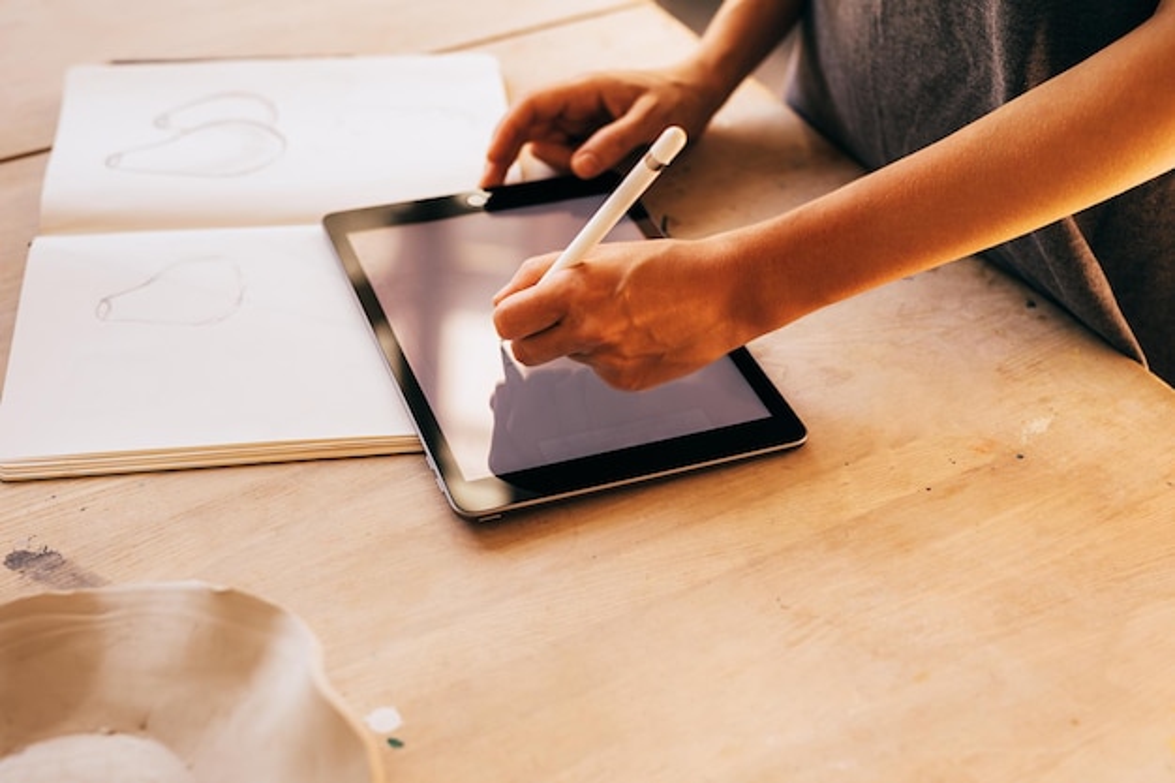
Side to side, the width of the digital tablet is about 17.4 centimeters.
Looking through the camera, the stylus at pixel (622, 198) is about 83.7 centimeters away.
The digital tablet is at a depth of 87.7 centimeters.
